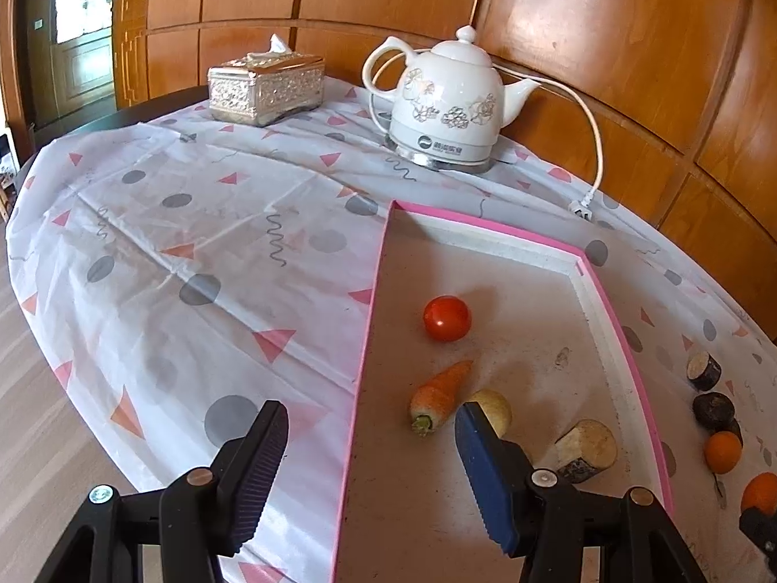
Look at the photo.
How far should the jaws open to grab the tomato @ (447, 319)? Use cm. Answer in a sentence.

Measured across, the tomato @ (447, 319) comes to 2.9 centimeters.

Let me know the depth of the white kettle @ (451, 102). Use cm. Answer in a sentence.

Measured from the camera, the white kettle @ (451, 102) is 35.5 centimeters away.

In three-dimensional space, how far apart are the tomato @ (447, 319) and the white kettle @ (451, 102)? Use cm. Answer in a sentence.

The actual distance between the tomato @ (447, 319) and the white kettle @ (451, 102) is close to 29.8 centimeters.

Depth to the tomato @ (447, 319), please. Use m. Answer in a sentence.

Measured from the camera, the tomato @ (447, 319) is 0.206 meters away.

